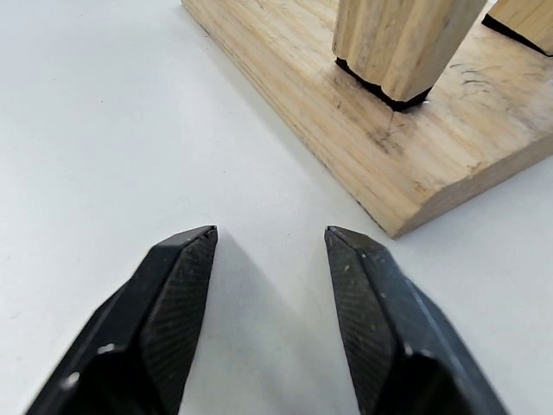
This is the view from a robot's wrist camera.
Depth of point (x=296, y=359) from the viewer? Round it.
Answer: 8 cm
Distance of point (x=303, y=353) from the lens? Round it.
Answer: 8 cm
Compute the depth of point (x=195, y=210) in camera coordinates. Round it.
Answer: 11 cm
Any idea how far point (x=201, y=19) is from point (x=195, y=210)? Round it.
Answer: 15 cm
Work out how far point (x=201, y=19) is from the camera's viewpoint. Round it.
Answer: 18 cm
